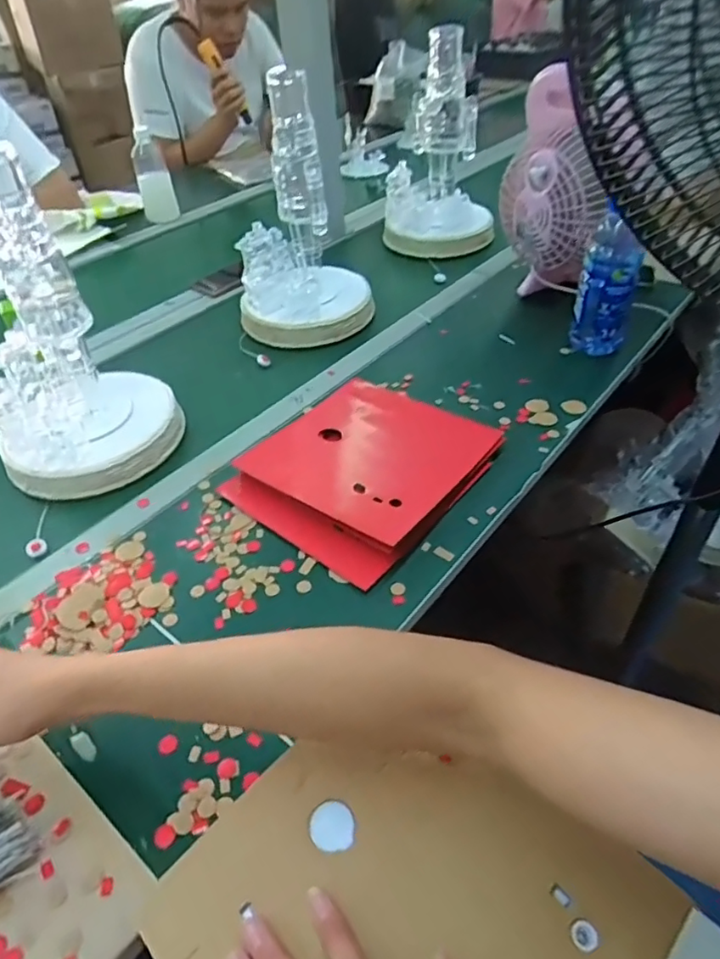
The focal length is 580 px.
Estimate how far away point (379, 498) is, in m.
0.65
